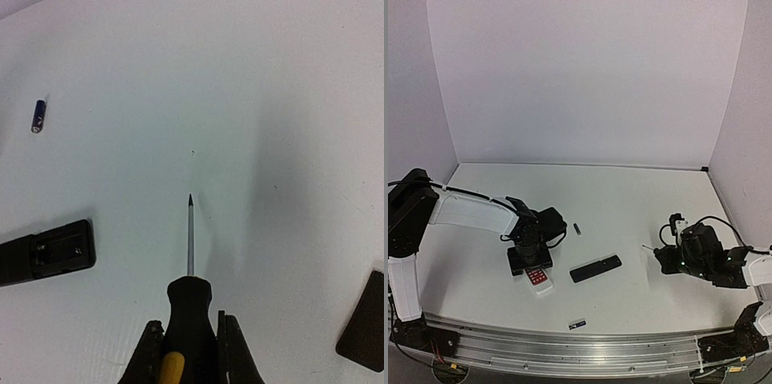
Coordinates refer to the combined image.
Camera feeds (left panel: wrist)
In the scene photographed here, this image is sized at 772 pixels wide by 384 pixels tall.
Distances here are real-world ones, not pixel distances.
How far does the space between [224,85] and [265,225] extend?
0.128 m

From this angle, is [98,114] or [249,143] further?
[98,114]

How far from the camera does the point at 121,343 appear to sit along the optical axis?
0.538 feet

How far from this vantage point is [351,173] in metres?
0.173

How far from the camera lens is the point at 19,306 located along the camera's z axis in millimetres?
191

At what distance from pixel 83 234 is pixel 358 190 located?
20.1 cm

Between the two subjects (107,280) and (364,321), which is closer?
(364,321)

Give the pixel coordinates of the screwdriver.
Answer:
(191, 307)

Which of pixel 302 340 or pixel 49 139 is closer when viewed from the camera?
pixel 302 340

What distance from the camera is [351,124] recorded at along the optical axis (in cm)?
18.7

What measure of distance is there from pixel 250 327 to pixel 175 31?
30.0cm

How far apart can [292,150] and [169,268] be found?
0.120 meters

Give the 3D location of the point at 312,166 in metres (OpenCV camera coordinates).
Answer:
(0.086, -0.018, 0.181)

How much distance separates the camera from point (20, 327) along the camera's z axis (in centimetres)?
18.3

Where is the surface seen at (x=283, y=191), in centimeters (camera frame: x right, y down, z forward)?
(6.2, 0.0, 18.0)

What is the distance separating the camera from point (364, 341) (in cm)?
12.8

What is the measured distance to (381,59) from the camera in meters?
0.204

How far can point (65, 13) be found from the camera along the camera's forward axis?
38.5 centimetres
